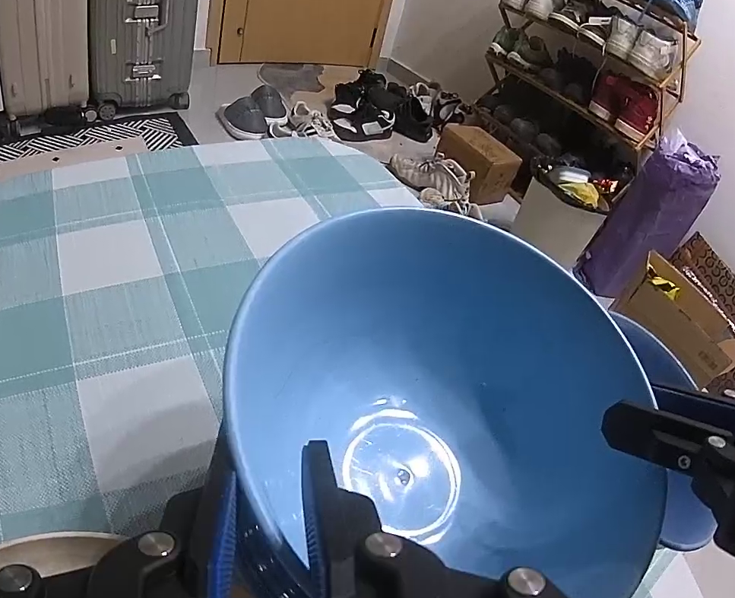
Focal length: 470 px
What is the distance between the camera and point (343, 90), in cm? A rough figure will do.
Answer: 218 cm
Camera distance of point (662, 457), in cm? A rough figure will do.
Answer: 14 cm
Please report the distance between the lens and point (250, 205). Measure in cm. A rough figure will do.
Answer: 52 cm
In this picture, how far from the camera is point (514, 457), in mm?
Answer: 191 mm
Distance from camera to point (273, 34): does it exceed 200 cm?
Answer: yep
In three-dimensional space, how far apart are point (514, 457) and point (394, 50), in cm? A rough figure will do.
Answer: 330 cm
